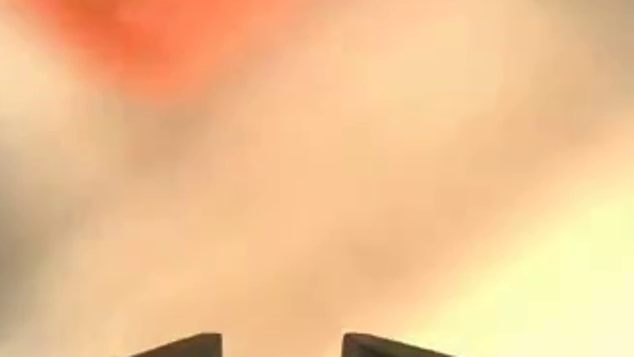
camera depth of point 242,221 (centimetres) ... 22.1
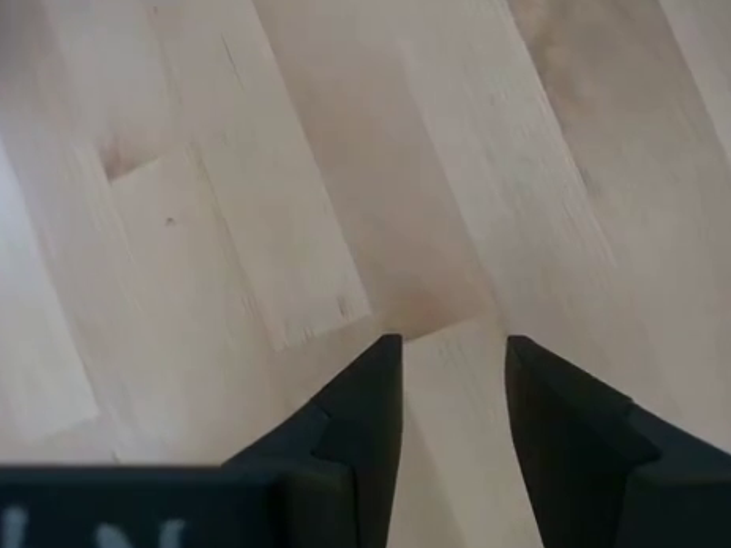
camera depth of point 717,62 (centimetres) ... 16.7
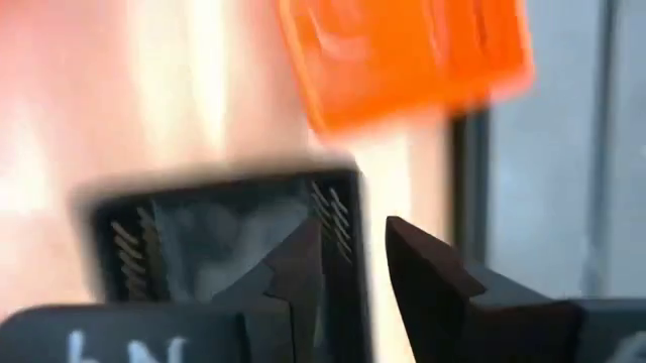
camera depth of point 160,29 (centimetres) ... 17.4
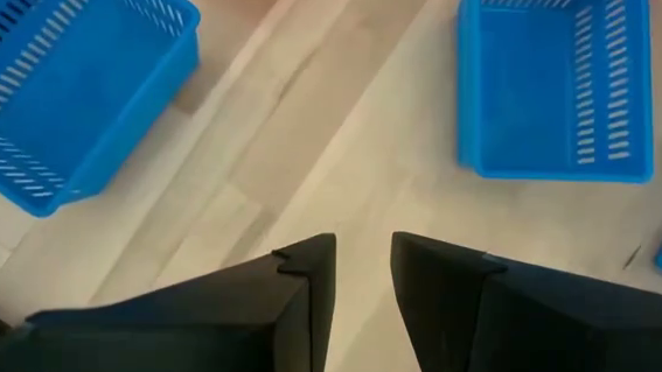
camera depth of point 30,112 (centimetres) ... 27.0
